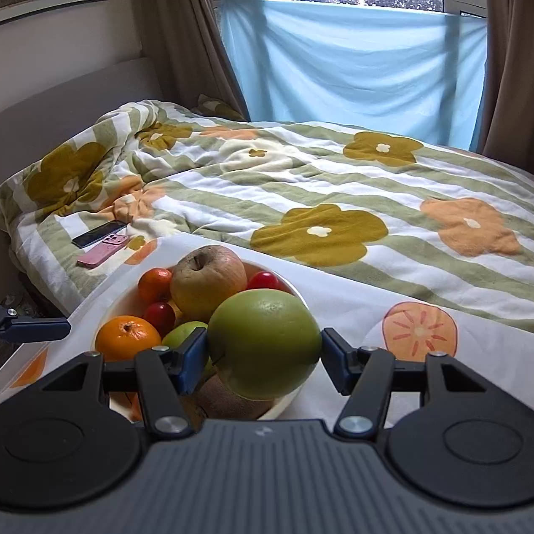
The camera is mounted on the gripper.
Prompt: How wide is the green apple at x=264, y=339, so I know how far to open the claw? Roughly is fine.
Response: Approximately 0.05 metres

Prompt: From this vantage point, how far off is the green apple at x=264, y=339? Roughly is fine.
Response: Approximately 0.12 metres

